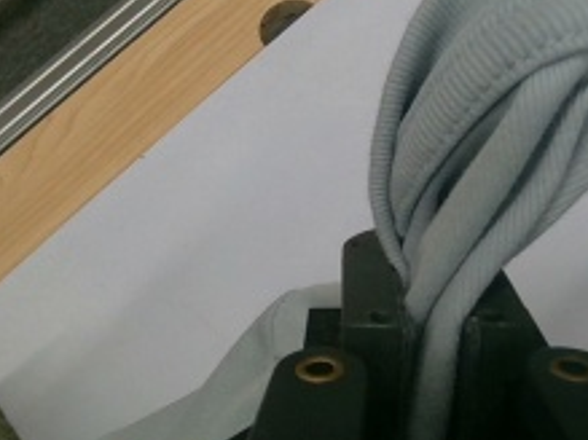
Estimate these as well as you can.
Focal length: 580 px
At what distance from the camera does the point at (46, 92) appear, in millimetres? 1201mm
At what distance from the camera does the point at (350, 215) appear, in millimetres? 369mm
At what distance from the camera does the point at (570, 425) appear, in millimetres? 60mm
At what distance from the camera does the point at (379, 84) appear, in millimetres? 392mm
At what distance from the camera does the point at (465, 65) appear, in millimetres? 78mm
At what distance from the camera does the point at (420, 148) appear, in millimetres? 85mm
